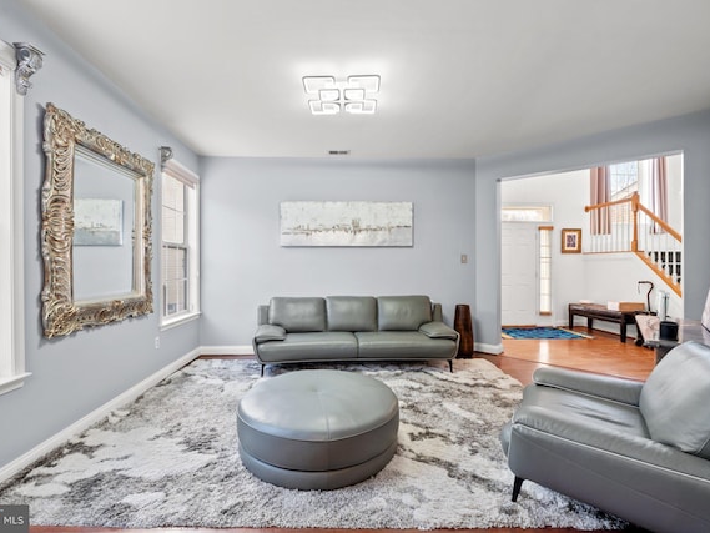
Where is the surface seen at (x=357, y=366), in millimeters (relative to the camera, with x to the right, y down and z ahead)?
(19, 1146, 3872)

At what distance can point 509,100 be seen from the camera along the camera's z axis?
2971 mm

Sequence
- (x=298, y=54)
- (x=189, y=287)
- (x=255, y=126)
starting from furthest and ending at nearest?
(x=189, y=287) → (x=255, y=126) → (x=298, y=54)

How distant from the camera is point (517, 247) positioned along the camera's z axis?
665 centimetres

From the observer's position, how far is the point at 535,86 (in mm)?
2753

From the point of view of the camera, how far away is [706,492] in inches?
48.9

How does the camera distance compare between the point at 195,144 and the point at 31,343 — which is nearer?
the point at 31,343

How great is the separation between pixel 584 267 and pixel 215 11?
7290 millimetres

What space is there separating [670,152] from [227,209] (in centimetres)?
487

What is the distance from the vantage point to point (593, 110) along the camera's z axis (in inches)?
126

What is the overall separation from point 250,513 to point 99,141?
8.67 ft

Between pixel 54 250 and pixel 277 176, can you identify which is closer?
pixel 54 250

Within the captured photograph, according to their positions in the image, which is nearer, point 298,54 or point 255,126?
point 298,54

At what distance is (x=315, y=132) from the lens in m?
3.59

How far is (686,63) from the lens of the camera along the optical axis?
2.50 meters

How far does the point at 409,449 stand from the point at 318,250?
284cm

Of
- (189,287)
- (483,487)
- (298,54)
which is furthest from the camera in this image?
(189,287)

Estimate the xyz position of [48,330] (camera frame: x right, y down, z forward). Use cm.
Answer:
(-189, 39, 200)

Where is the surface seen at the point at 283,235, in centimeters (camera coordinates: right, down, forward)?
(-95, -41, 440)

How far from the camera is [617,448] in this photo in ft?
4.56

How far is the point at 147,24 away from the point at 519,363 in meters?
4.68

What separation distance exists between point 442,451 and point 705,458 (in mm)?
1205

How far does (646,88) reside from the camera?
2828 millimetres
